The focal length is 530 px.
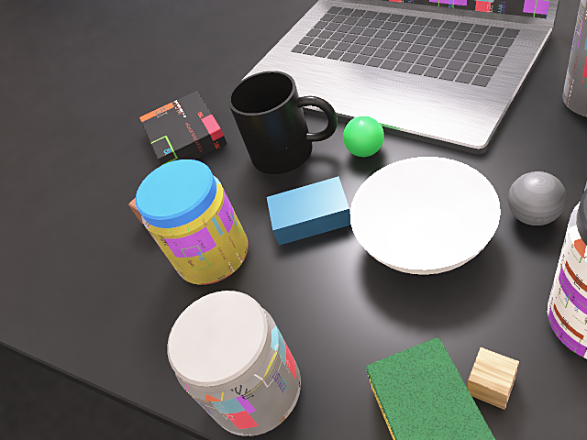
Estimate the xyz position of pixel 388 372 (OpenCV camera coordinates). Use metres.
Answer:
(0.067, 0.107, 0.371)

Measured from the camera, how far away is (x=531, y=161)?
512mm

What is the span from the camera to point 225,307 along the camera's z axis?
37.0cm

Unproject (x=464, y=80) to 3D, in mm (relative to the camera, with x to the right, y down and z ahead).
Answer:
(192, -157, 591)

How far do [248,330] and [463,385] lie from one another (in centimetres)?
14.9

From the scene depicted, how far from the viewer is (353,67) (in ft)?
2.15

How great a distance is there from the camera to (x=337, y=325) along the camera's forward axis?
0.45 meters

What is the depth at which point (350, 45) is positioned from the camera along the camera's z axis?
2.251 ft

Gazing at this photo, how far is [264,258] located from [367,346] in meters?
0.14

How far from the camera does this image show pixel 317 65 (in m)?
0.67

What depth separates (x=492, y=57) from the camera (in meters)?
0.60

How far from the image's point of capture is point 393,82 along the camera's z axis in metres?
0.62

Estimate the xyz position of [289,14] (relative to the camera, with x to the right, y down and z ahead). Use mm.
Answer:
(-6, -308, 795)

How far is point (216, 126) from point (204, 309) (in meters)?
0.30

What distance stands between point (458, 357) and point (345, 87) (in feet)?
1.16

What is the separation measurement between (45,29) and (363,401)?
87.5cm

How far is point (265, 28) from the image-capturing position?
2.572 ft

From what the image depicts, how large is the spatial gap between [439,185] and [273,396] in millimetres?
249
